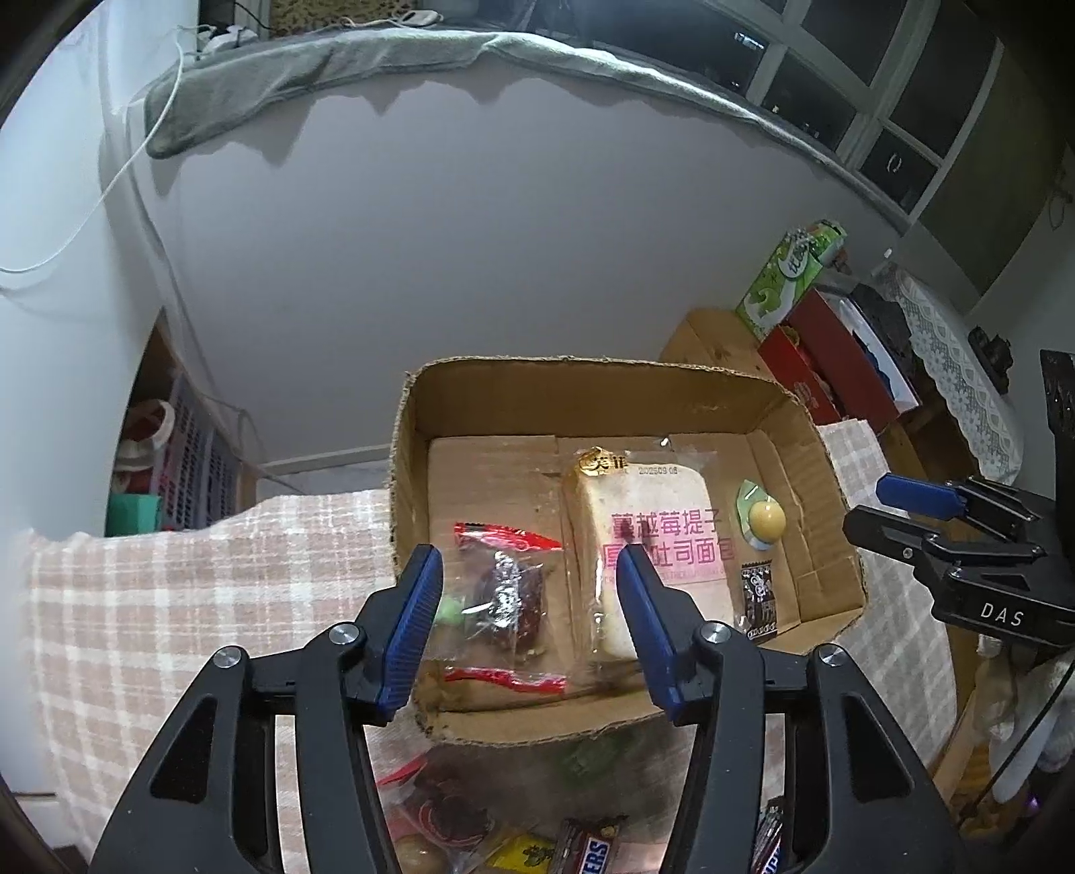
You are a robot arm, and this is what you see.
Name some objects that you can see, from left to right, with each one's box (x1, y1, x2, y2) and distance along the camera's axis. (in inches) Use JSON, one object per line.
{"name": "gray plastic crate", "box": [150, 374, 240, 530], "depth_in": 21.7}
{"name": "cardboard box", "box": [390, 358, 865, 744], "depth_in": 9.7}
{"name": "red clear snack package", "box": [427, 522, 567, 693], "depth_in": 6.7}
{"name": "packaged sliced bread", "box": [566, 448, 735, 661], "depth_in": 8.2}
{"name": "cardboard box", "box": [660, 308, 773, 379], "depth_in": 30.7}
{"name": "green carton", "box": [736, 220, 846, 340], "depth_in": 25.7}
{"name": "small black packet", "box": [739, 561, 777, 643], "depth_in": 8.3}
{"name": "red box", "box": [758, 327, 843, 425], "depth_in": 28.2}
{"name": "red box", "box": [785, 288, 900, 434], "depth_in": 23.4}

